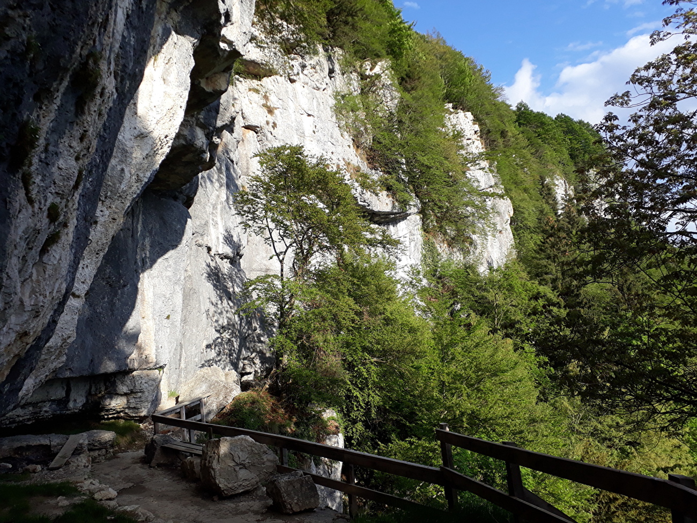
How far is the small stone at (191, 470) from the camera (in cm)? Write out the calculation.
Opposite edges: (192, 456), (192, 480)
True span ≈ 31.0 cm
Span in the image = 480 - 456 = 24 px
Focal length ≈ 410 px
Depth = focal length · true span / span in the image = 410 · 31.0 / 24 = 529.6 cm
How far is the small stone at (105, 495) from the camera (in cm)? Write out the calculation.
Opposite edges: (92, 495), (117, 493)
True span ≈ 29.4 cm
Span in the image = √((117 - 92)² + (495 - 493)²) = 25 px
Depth = focal length · true span / span in the image = 410 · 29.4 / 25 = 482.2 cm
